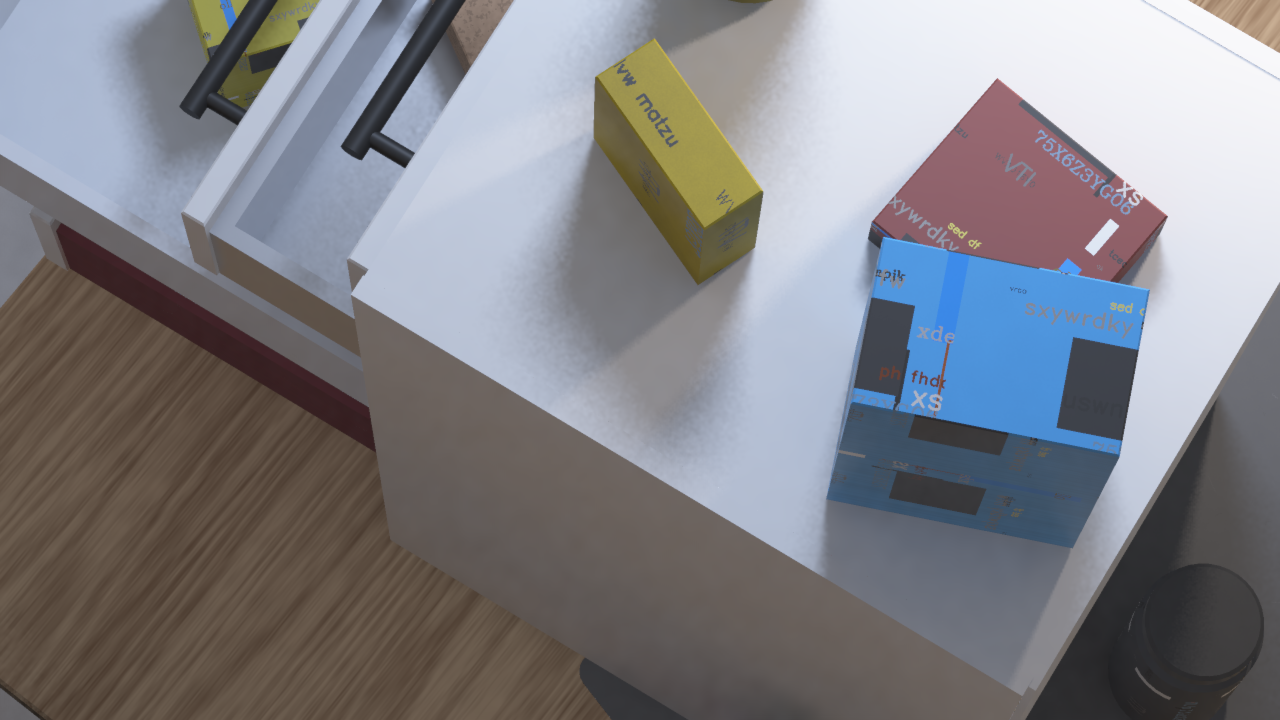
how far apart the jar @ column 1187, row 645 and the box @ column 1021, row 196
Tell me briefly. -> Best guess: 1.4 feet.
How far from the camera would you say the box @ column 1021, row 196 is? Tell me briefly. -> I'd say 6.5 feet.
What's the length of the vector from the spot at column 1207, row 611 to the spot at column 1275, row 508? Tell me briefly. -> It comes to 0.6 feet.
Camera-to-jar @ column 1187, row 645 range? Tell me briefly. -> About 7.7 feet from the camera.
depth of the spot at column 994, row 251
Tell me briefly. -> The spot at column 994, row 251 sits about 6.5 feet away.
